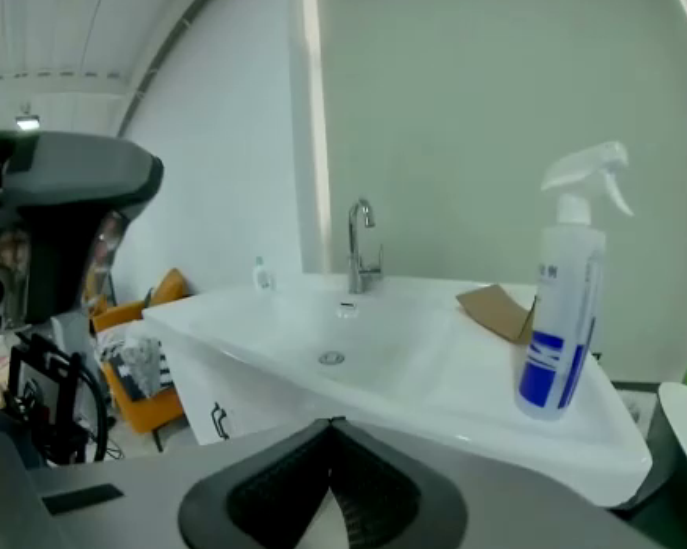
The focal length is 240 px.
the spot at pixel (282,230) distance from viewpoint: 91.1 cm
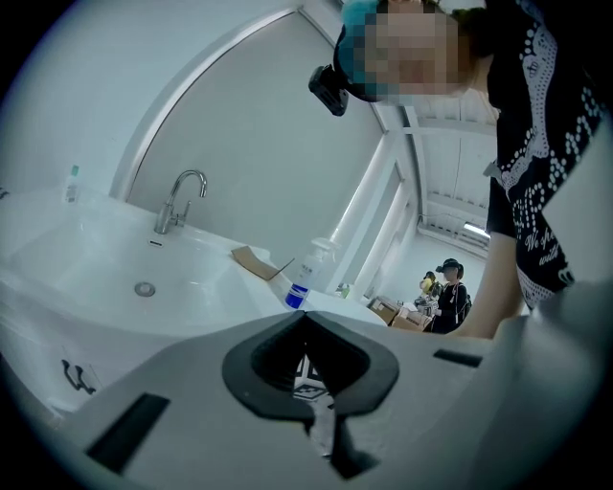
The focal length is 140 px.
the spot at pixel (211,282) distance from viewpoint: 42.6 cm
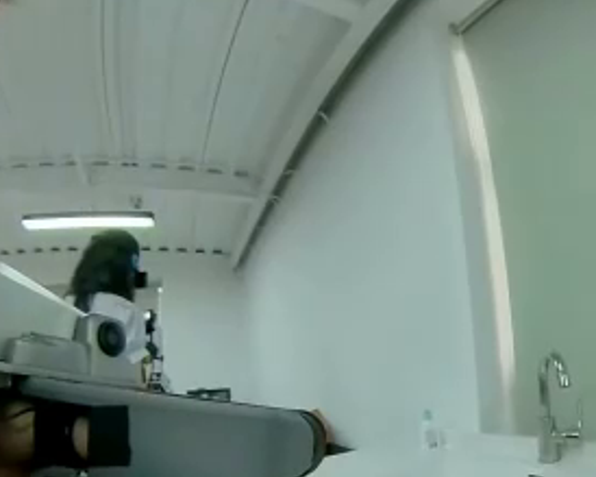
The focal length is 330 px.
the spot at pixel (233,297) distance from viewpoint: 444.2 cm
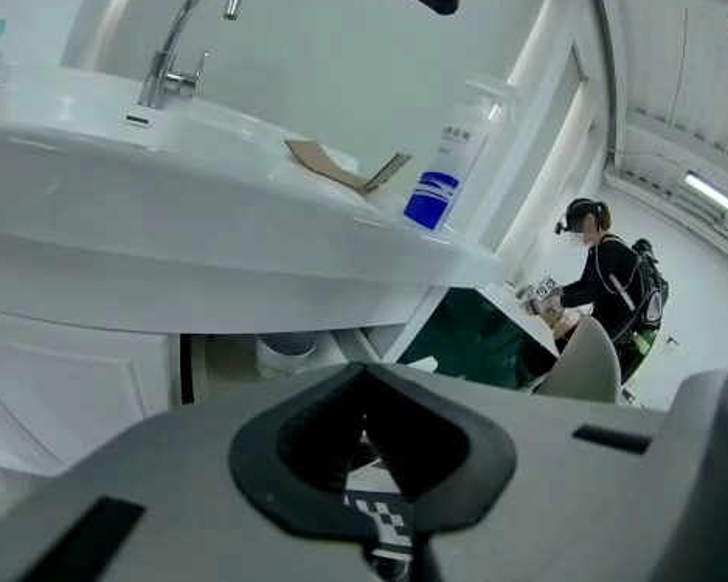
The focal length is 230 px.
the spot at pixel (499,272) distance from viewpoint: 30.9 cm
